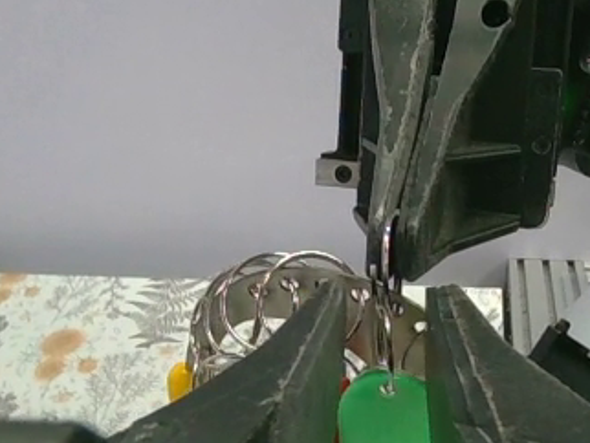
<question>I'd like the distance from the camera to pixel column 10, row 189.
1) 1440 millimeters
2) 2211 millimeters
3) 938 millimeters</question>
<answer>3) 938 millimeters</answer>
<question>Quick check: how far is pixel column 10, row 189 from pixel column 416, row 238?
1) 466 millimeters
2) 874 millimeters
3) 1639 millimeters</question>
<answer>2) 874 millimeters</answer>
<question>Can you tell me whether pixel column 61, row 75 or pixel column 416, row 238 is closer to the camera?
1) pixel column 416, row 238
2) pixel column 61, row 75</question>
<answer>1) pixel column 416, row 238</answer>
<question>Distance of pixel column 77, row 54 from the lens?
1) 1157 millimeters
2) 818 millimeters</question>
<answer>2) 818 millimeters</answer>
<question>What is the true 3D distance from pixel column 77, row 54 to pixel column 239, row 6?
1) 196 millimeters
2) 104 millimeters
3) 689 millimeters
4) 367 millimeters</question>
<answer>1) 196 millimeters</answer>
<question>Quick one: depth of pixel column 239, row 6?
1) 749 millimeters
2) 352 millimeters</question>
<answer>1) 749 millimeters</answer>
